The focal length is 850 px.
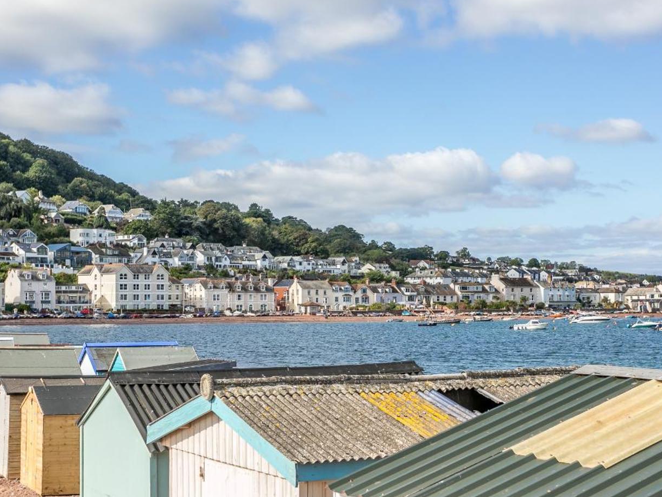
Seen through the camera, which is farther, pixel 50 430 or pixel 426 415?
pixel 50 430

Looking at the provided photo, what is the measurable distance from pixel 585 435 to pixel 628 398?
71cm

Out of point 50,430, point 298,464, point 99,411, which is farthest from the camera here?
point 50,430

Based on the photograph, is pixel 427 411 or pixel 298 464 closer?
pixel 298 464

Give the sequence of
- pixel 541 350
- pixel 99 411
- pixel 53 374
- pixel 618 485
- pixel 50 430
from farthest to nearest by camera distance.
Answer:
pixel 541 350, pixel 53 374, pixel 50 430, pixel 99 411, pixel 618 485

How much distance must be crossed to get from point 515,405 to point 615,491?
1.93m

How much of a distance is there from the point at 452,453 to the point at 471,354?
6553cm

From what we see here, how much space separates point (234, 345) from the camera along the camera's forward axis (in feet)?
256

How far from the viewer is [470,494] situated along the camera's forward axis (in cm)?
508

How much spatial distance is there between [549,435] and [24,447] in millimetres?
13382

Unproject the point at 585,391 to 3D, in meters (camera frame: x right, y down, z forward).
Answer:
(1.94, 1.10, 6.55)

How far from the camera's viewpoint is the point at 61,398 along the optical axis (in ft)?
52.2

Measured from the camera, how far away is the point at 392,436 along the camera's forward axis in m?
7.42

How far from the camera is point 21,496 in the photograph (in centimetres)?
1549

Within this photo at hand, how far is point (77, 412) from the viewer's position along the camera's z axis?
15.6 m

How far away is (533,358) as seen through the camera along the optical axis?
65.0 meters

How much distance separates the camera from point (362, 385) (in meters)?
8.55

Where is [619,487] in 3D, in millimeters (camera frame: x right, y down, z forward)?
(1595, 1323, 4719)

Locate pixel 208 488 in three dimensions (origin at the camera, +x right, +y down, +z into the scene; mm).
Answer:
(-1123, 2206, 7696)

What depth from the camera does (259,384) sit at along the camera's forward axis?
7917mm

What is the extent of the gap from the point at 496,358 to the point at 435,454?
61.2m

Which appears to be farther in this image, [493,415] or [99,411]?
[99,411]

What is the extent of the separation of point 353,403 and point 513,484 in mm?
3128
